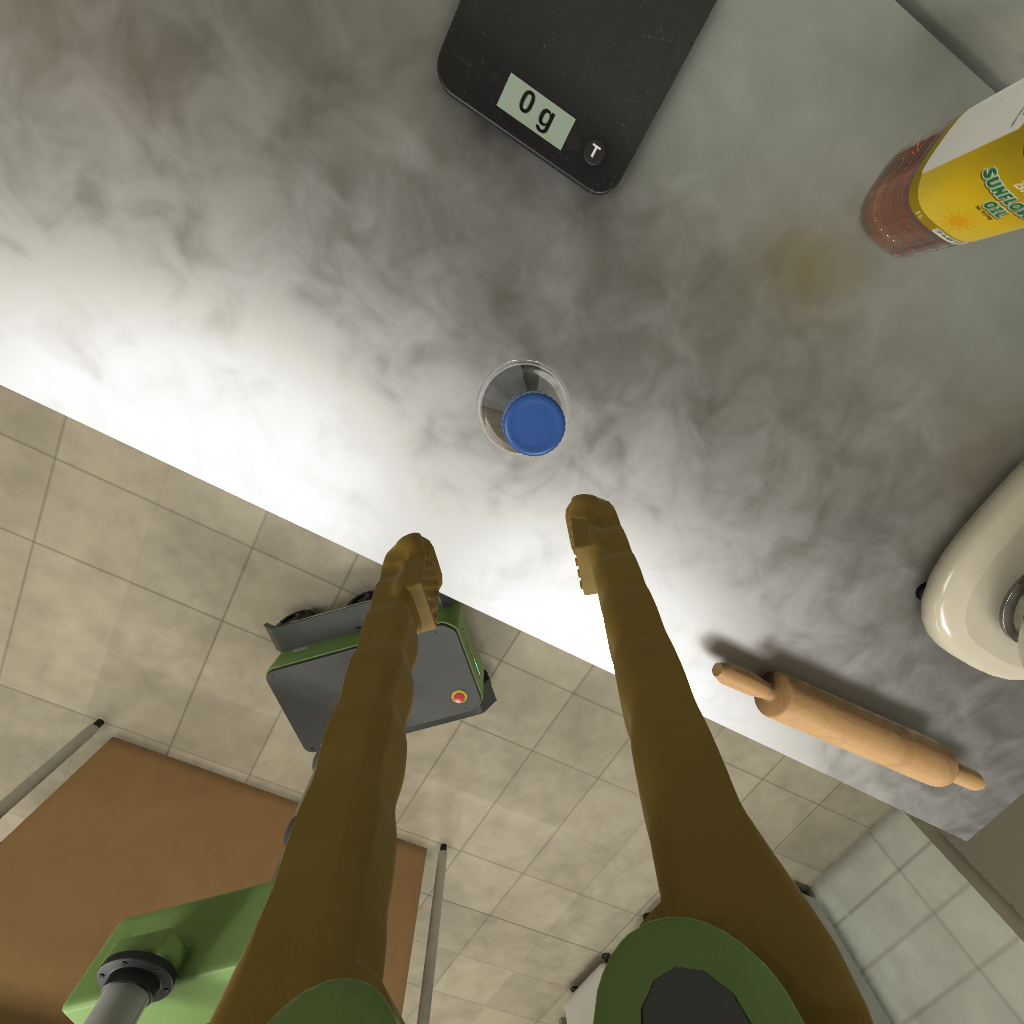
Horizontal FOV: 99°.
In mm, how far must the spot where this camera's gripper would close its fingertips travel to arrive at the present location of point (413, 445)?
302

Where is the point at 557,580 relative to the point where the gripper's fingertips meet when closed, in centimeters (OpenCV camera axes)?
(5.6, 6.5, 32.5)

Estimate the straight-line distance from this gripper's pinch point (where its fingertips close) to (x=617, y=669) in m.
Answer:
0.093

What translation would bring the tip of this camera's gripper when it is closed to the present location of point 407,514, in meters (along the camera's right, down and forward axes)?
(-0.109, -0.011, 0.296)

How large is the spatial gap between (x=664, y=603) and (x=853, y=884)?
2364mm

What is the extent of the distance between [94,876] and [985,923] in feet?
9.441

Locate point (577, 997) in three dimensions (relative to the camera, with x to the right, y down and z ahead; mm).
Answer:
(309, 2290, 2053)

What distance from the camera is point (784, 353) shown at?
43.0cm

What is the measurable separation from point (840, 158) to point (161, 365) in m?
0.646

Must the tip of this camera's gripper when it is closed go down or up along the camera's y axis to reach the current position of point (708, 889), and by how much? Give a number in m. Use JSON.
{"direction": "down", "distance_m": 0.028}

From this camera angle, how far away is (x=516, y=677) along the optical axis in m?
1.591

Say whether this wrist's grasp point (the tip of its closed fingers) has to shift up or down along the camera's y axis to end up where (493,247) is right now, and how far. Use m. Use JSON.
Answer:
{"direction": "up", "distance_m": 0.253}

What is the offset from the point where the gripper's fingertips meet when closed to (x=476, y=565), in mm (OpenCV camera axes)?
(-36, 47, 317)

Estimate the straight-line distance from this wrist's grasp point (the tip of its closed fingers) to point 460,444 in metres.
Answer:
0.291

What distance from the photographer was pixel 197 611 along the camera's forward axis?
147.2 centimetres

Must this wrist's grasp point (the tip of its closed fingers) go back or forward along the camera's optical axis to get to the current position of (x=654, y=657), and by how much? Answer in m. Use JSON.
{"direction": "back", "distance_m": 0.090}

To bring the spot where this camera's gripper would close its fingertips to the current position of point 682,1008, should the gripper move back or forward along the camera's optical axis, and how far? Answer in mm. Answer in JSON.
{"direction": "back", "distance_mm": 135}

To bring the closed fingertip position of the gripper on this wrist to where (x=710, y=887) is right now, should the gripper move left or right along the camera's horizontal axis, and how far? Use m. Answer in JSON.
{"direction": "right", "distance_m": 0.025}

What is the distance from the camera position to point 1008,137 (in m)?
0.275

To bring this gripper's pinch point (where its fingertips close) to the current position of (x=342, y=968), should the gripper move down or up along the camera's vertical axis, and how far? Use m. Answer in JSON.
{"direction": "down", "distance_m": 0.039}
